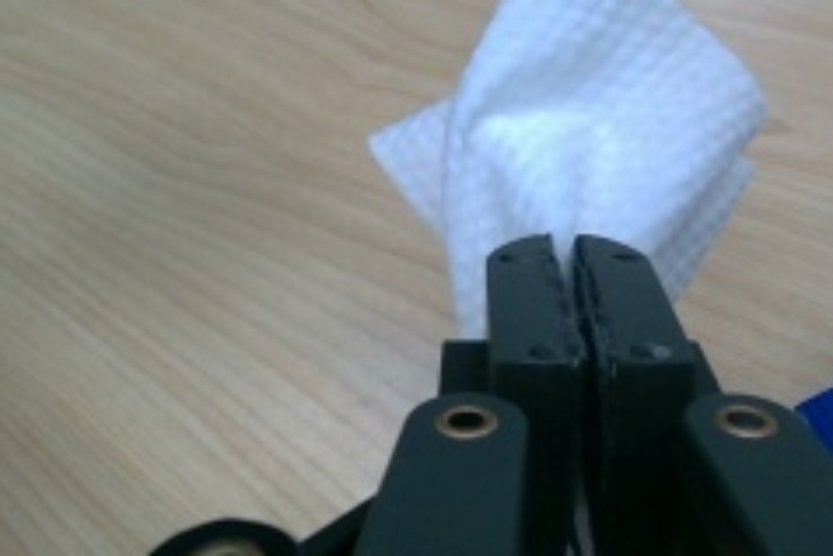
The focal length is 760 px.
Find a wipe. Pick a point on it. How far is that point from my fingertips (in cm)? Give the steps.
Where the fingertips would meet: pixel (558, 299), depth ≈ 11.2 cm
Wipe: pixel (586, 138), depth ≈ 13.5 cm
Forward = object depth − fingertip depth = 13.5 − 11.2 = 2.3 cm
Right of the fingertips ≈ 0.7 cm
Down from the fingertips ≈ -2.7 cm
Distance = √(forward² + right² + down²) = √(2.3² + 0.7² + (-2.7)²) = 3.6 cm
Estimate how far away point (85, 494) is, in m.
0.179
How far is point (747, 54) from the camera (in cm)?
26.0
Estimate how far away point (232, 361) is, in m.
0.200
